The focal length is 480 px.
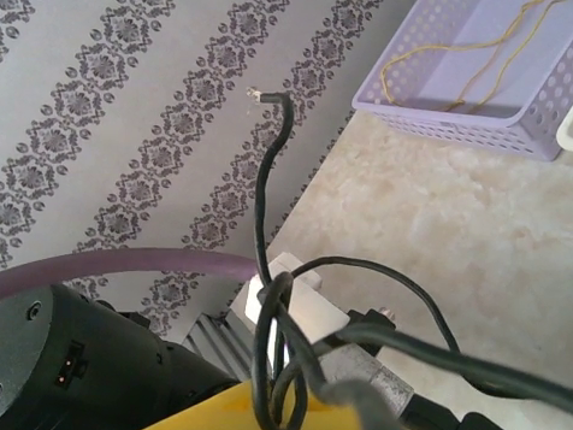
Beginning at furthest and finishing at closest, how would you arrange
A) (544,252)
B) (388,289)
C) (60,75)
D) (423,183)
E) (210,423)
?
1. (60,75)
2. (423,183)
3. (388,289)
4. (544,252)
5. (210,423)

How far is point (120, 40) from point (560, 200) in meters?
0.562

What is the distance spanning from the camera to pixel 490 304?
43.0 cm

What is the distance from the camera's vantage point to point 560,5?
0.544 meters

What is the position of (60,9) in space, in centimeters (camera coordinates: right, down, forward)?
(-28.7, -26.2, 59.7)

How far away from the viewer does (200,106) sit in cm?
71.2

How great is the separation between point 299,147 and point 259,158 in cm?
7.5

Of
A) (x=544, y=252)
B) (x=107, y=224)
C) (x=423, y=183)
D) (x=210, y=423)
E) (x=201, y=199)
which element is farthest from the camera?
(x=201, y=199)

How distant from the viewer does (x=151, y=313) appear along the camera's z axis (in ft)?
2.486

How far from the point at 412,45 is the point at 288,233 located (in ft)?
1.033

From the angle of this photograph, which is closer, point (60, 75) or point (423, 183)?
point (423, 183)

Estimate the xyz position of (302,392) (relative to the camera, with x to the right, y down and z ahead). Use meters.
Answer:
(0.003, 0.031, 0.083)

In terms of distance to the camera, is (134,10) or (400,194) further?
(134,10)

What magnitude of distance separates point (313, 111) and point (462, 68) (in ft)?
0.855

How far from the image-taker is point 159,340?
0.195 metres

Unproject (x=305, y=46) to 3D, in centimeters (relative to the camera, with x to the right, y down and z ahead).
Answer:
(3.0, -27.0, 76.5)

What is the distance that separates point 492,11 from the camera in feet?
2.057

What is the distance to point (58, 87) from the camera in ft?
2.030

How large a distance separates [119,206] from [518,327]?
542mm

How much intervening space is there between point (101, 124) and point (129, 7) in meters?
0.161

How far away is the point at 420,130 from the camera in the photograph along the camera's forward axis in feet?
1.879

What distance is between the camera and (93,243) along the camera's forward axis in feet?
2.264

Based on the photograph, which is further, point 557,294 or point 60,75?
point 60,75
